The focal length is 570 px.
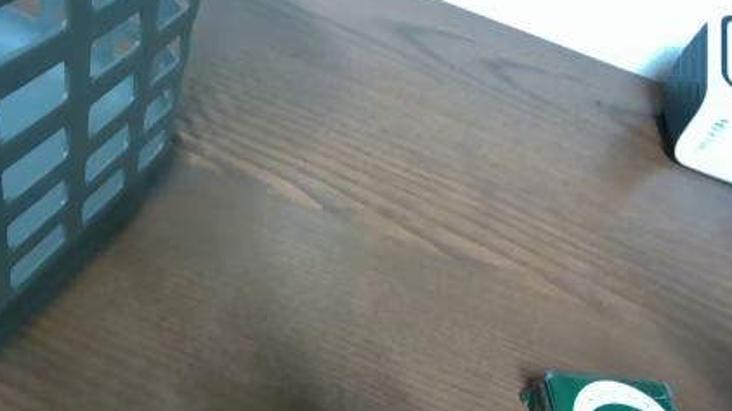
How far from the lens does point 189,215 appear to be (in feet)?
0.949

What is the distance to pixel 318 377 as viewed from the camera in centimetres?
24.6

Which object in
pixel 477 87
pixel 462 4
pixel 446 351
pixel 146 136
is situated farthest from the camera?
pixel 462 4

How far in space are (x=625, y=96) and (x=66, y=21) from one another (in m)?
0.519

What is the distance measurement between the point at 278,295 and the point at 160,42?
12.8 centimetres

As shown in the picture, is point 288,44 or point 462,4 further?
point 462,4

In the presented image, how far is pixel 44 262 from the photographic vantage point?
0.200 m

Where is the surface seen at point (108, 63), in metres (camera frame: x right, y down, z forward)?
(-0.086, -0.047, 0.185)

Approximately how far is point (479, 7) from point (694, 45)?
195 millimetres

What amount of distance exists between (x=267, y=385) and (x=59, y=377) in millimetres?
84

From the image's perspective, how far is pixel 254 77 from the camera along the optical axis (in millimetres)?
394

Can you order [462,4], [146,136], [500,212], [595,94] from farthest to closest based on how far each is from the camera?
[462,4] > [595,94] > [500,212] > [146,136]

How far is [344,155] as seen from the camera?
363mm

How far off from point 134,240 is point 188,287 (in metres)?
0.038

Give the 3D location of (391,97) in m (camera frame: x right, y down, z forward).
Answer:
(0.018, -0.079, 0.427)

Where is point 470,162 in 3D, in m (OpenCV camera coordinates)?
(0.072, -0.029, 0.399)

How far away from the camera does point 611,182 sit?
0.434 m

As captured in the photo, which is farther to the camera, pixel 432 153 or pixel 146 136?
pixel 432 153

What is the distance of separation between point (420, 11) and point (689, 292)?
0.337m

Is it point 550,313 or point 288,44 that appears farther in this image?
point 288,44

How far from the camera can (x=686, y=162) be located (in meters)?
0.482

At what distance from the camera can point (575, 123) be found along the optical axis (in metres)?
0.482

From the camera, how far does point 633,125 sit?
51.1cm
